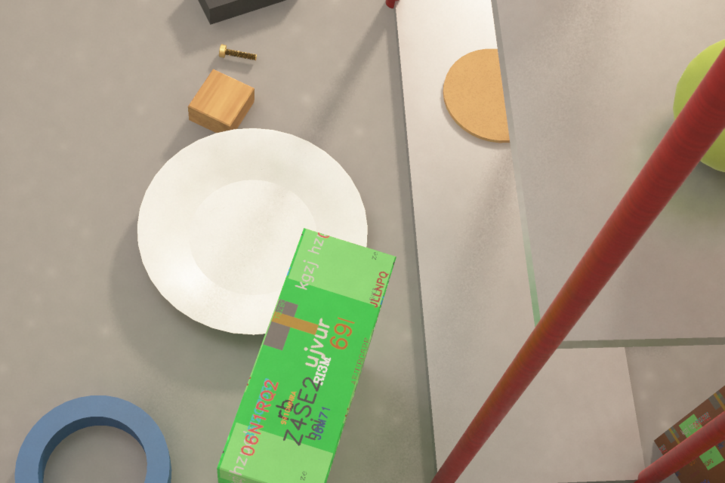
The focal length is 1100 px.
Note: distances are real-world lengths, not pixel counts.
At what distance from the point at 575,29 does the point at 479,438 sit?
0.247 m

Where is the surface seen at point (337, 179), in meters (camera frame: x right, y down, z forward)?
(-0.021, -0.051, 0.906)

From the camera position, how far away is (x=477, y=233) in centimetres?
90.6

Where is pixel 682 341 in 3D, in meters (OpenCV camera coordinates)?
(0.158, 0.049, 0.542)

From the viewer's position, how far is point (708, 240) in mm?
562

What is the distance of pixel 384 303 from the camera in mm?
883

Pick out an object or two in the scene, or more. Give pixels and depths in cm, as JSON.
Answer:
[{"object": "block", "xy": [220, 103], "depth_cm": 92.1}]

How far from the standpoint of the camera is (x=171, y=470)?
803 millimetres

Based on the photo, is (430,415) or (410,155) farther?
(410,155)

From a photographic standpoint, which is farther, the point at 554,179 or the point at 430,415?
the point at 430,415

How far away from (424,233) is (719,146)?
0.383 metres

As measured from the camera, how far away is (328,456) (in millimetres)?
617

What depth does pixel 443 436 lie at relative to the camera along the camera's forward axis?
829 mm

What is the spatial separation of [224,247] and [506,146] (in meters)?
0.257

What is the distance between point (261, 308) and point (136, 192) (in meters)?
0.148

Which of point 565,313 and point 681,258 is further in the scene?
point 681,258

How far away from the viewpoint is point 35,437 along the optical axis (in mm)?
786

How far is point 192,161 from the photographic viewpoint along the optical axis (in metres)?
0.902
